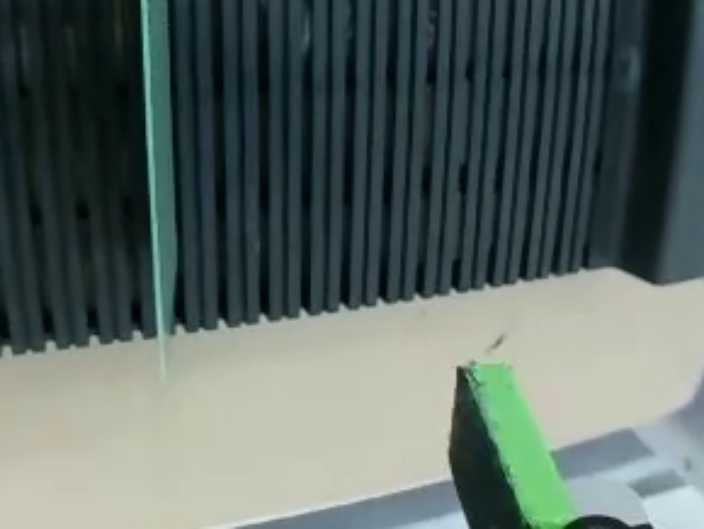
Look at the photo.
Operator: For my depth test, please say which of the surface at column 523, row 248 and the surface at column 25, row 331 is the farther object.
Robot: the surface at column 523, row 248
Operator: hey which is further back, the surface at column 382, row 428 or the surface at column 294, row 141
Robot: the surface at column 382, row 428
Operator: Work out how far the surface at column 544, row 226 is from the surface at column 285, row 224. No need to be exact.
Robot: 11 cm
